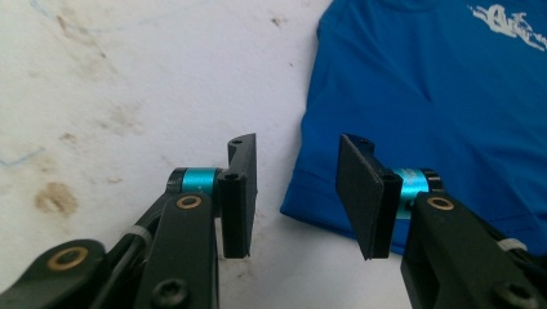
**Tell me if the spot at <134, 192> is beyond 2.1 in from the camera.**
yep

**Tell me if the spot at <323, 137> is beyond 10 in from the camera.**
nope

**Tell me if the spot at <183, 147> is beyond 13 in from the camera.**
nope

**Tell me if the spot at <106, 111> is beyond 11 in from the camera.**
nope

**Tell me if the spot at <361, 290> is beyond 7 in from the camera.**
nope

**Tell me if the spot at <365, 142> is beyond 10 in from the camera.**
nope

